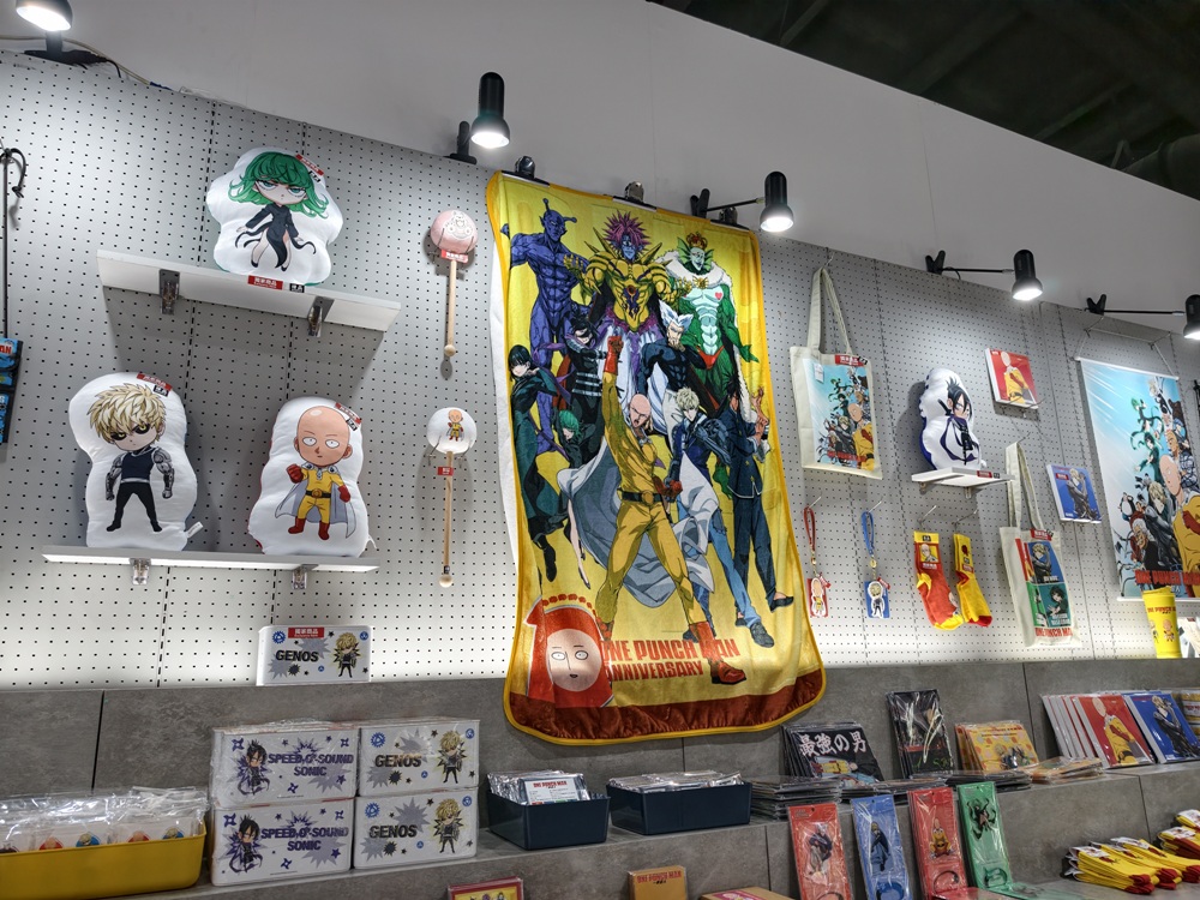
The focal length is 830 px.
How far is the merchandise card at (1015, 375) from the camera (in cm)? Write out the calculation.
Endpoints: (986, 349), (1037, 408)
True size ≈ 27.3 cm
Size in the image = sqrt((1037 - 986)^2 + (408 - 349)^2) = 78 px
Distance = focal length * true size / size in the image = 830 * 27.3 / 78 = 290.5 cm
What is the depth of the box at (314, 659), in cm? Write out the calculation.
Endpoints: (257, 654), (370, 654)
True size ≈ 23.1 cm
Size in the image = 370 - 257 = 113 px
Distance = focal length * true size / size in the image = 830 * 23.1 / 113 = 169.7 cm
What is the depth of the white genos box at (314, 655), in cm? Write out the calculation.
Endpoints: (257, 655), (370, 655)
True size ≈ 22.9 cm
Size in the image = 370 - 257 = 113 px
Distance = focal length * true size / size in the image = 830 * 22.9 / 113 = 168.2 cm
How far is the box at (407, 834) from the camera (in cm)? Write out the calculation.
Endpoints: (354, 834), (478, 824)
True size ≈ 21.7 cm
Size in the image = sqrt((478 - 354)^2 + (834 - 824)^2) = 124 px
Distance = focal length * true size / size in the image = 830 * 21.7 / 124 = 145.2 cm
